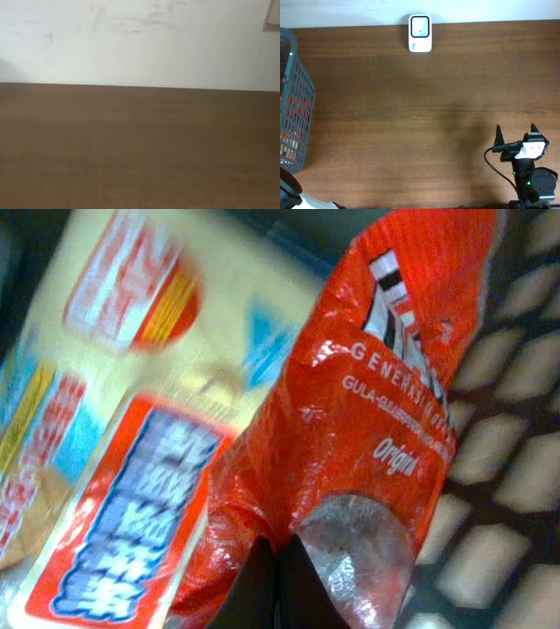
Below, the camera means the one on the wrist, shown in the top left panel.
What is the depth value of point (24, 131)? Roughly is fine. 44 cm.
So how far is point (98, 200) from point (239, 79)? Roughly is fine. 45 cm.
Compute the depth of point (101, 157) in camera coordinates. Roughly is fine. 40 cm.
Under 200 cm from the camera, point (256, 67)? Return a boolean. True
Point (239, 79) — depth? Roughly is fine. 67 cm.
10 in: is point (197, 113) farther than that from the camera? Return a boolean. True
